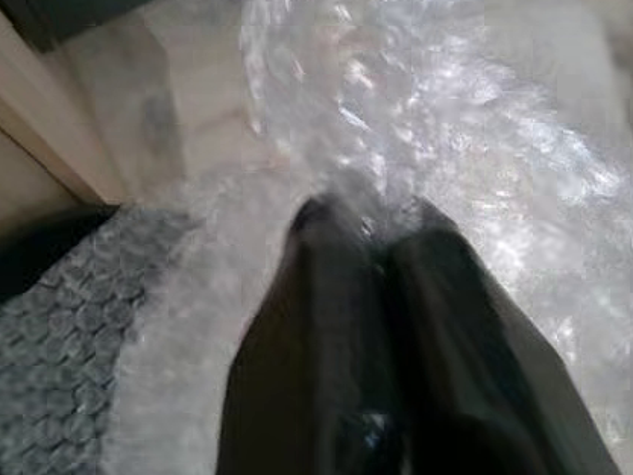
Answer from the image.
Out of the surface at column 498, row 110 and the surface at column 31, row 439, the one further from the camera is the surface at column 31, row 439.
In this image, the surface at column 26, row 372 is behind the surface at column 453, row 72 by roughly 37cm.
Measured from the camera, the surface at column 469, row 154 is 11cm away.
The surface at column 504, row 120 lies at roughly 12cm from the camera.
